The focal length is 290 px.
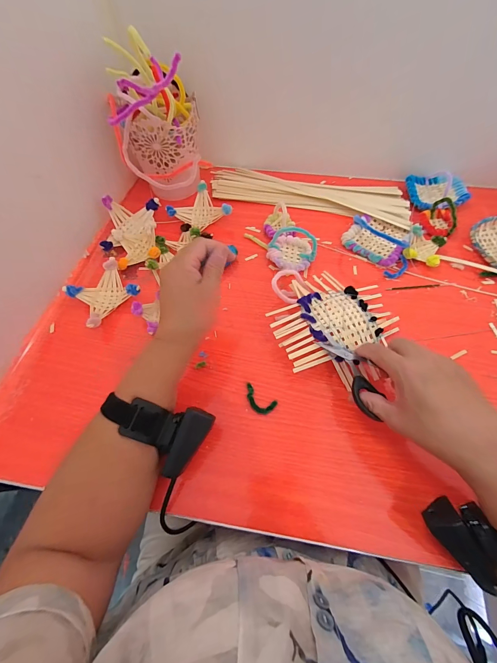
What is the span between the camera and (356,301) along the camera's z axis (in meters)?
0.386

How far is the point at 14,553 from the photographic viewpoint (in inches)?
9.16

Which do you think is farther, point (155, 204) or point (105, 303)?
point (155, 204)

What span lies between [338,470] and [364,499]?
0.118ft

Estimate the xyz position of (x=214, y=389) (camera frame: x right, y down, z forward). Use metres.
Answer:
(-0.043, 0.073, 0.366)

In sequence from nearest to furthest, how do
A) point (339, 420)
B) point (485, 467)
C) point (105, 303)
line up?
point (485, 467), point (339, 420), point (105, 303)

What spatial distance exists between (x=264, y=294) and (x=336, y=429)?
0.698ft

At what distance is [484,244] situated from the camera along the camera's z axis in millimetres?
470

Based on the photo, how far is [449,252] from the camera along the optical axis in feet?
1.617

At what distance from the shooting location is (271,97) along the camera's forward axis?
55.2cm

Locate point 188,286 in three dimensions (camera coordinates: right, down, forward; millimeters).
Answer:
(-60, -45, 289)

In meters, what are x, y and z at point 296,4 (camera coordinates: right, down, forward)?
(0.077, -0.523, 0.461)

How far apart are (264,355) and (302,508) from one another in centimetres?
17.9

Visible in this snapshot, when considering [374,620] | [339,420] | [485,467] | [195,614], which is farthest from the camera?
[339,420]

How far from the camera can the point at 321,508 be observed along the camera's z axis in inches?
12.04

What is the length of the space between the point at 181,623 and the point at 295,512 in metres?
0.161

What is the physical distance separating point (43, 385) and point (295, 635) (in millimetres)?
378

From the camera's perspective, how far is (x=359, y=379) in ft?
1.034

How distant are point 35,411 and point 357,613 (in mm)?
388

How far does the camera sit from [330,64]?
0.498 meters

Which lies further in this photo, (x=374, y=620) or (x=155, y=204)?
(x=155, y=204)

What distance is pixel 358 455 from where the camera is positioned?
0.326 meters

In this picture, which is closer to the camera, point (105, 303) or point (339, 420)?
point (339, 420)
